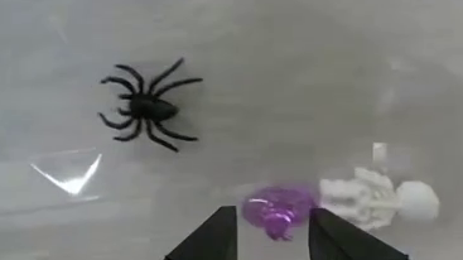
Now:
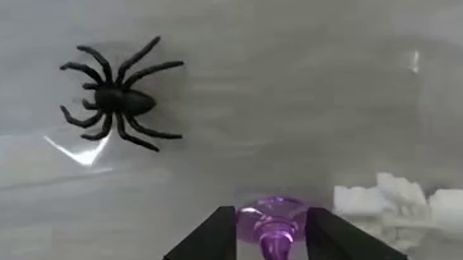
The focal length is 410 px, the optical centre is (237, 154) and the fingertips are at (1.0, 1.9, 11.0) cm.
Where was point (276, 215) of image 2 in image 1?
[276, 202]
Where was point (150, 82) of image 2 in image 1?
[174, 95]
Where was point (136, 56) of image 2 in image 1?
[164, 72]
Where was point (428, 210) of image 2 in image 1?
[395, 195]
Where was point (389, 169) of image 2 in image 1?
[363, 164]
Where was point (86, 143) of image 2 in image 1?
[117, 144]
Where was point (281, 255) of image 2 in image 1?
[280, 231]
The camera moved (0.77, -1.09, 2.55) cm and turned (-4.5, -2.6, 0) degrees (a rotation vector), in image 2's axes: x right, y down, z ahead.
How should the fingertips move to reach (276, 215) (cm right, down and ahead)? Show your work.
Same point in image 1: (276, 202)
Lens distortion: small
Corrected for the turn = (276, 202) rotated by (4.5, 2.6, 0) degrees = (295, 170)
Disparity in y = 170 − 215 = -45 px
Pixels from centre = 170 − 154 = 16 px
Depth = (focal length × move down − pixels from centre × move ahead) / disparity = (410 × (-1.09) − 16 × 2.55) / (-45) = (-446.9 − 40.8) / (-45) = -487.7 / (-45) = 10.8 cm
Right of the camera = (x − centre x) × depth / focal length = (276 − 237) × 10.8 / 410 = 1.0 cm
Down from the camera = (y − centre y) × depth / focal length = (215 − 154) × 10.8 / 410 = 1.6 cm
Offset = (right, down, depth) − fingertips = (1.0, 1.6, 10.8) − (1.0, 1.9, 11.0) = (0.0, -0.3, -0.2) cm
Would the fingertips close on that exact spot? yes
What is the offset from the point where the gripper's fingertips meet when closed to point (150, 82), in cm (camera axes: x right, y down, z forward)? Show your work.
Same point in image 1: (174, 95)
Lens distortion: small
Corrected for the turn = (174, 95) rotated by (4.5, 2.6, 0) degrees = (192, 62)
Disparity in x = 192 − 150 = 42 px
Pixels from centre = 192 − 237 = -45 px
Depth = (focal length × move right − pixels from centre × move ahead) / disparity = (410 × 0.77 − (-45) × 2.55) / 42 = (315.7 − (-114.75)) / 42 = 430.45 / 42 = 10.2 cm
Right of the camera = (x − centre x) × depth / focal length = (150 − 237) × 10.2 / 410 = -2.2 cm
Down from the camera = (y − centre y) × depth / focal length = (82 − 154) × 10.2 / 410 = -1.8 cm
Offset = (right, down, depth) − fingertips = (-2.2, -1.8, 10.2) − (1.0, 1.9, 11.0) = (-3.2, -3.7, -0.8) cm
Would the fingertips close on that exact spot? no
